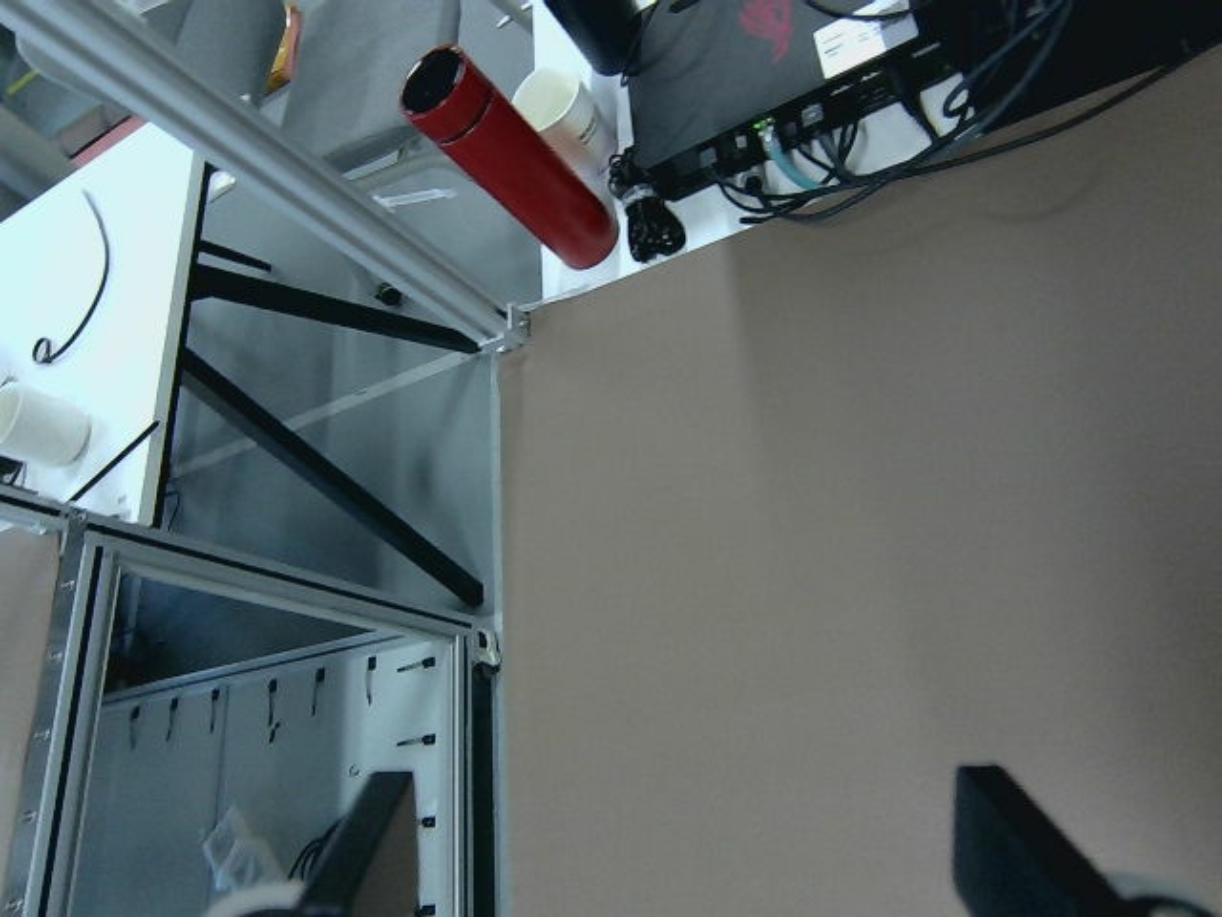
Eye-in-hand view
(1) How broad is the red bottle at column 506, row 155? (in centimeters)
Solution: Approx. 5.8 centimetres.
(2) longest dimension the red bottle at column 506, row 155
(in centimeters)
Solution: Approx. 21.0 centimetres.
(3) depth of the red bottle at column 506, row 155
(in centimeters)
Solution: Approx. 65.2 centimetres.
